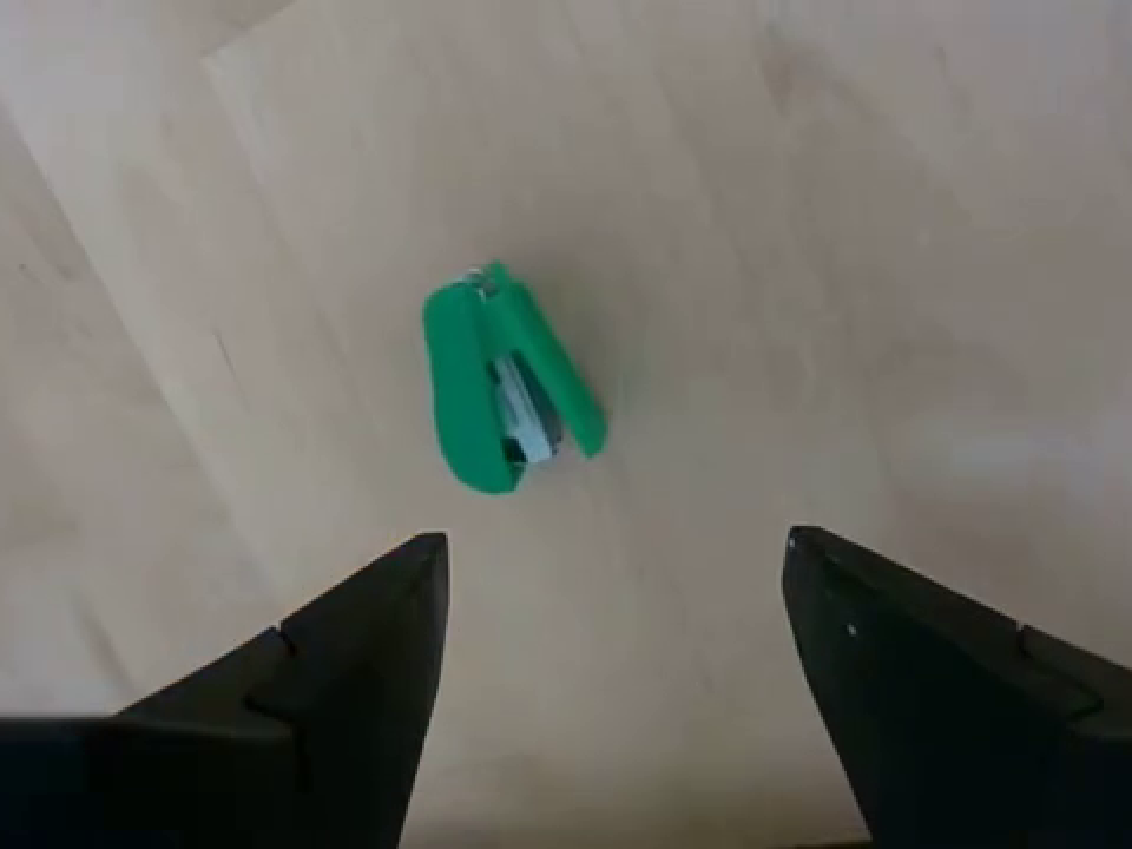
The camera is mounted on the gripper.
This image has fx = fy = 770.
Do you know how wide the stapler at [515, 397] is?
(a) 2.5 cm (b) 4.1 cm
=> (a)
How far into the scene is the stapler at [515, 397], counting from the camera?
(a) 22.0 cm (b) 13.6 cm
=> (b)
